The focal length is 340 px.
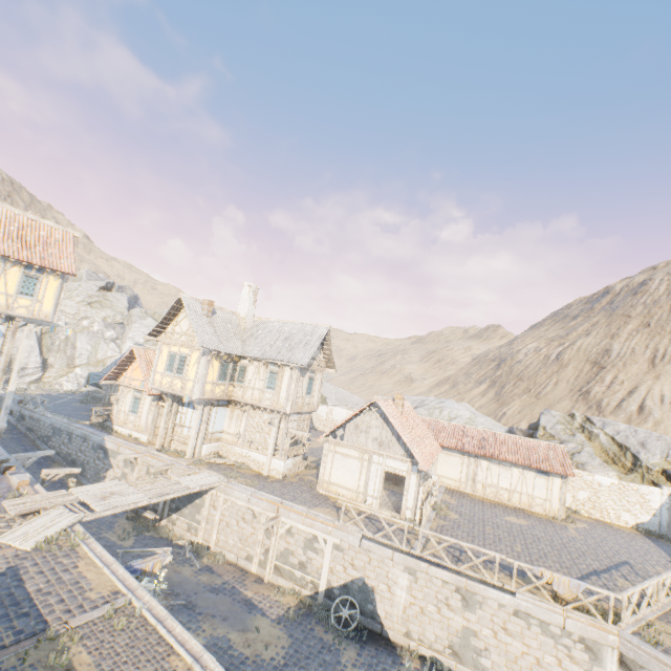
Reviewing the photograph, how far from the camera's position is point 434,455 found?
2025 cm

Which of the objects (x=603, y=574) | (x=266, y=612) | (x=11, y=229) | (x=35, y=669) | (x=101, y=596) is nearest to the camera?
(x=35, y=669)

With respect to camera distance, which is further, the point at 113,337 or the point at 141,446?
the point at 113,337

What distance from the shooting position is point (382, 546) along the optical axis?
46.8 ft

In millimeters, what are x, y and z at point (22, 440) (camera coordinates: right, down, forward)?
(-22810, 7680, 24453)

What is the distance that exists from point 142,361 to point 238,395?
7.60m

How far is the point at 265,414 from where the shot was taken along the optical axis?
792 inches

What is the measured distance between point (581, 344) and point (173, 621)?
76.1 meters

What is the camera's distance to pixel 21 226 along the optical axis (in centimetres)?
1928

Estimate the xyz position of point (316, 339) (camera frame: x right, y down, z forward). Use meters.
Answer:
(-1.28, 0.24, 22.12)

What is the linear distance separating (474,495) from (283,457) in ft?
47.0

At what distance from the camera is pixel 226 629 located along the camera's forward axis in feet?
41.5

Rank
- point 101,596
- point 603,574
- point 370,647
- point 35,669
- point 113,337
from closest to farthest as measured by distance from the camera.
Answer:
point 35,669 → point 101,596 → point 370,647 → point 603,574 → point 113,337

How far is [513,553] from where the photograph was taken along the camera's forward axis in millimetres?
15922

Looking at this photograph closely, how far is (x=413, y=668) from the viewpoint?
1238 cm

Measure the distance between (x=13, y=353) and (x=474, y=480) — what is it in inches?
2270

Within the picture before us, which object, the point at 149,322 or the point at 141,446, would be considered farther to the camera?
the point at 149,322

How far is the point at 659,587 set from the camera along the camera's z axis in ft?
43.4

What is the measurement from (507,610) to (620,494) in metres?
18.0

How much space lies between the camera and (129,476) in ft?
67.9

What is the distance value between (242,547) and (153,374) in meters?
11.6

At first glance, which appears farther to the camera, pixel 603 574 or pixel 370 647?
pixel 603 574

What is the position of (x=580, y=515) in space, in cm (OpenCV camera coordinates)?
(1749, 1285, 2397)
